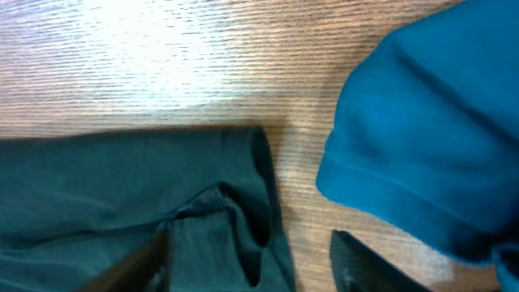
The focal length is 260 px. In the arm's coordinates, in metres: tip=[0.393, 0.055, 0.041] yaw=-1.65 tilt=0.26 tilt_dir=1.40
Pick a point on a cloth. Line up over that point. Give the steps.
Cloth: at (100, 187)
Spot straight below the gripper: (282, 173)
Offset right in the picture ≈ -0.124 m
Offset up in the picture ≈ -0.028 m
Picture right, in the arm's axes = (cos(yaw), sin(yaw)) = (cos(-1.65), sin(-1.65)) = (-0.079, -0.997)
Picture up, in the arm's axes = (-sin(yaw), cos(yaw)) = (0.997, -0.079)
Move = offset right × picture right + offset up × picture up = -0.124 × (-0.079, -0.997) + (-0.028) × (0.997, -0.079) = (-0.018, 0.126) m
New position = tip + move = (0.393, 0.055) + (-0.018, 0.126) = (0.375, 0.181) m
Length of the move = √((-0.018)² + 0.126²) = 0.127 m
Already lined up (within 0.02 m)? 0.127 ≥ 0.02, so no
